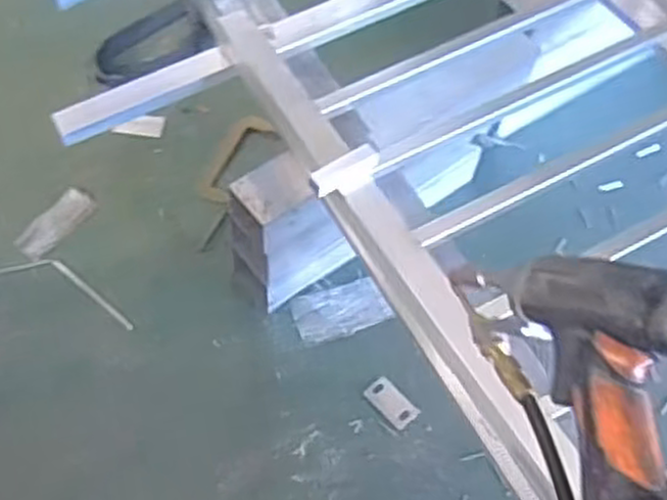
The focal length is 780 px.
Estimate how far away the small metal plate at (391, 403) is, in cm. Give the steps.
Edge pixels: (370, 383), (410, 423)
Actual size ≈ 10.0 cm
Size in pixels = √((410 − 370)² + (423 − 383)²) = 57 px
Depth = focal length × actual size ÷ size in pixels = 780 × 10.0 ÷ 57 = 136.8 cm
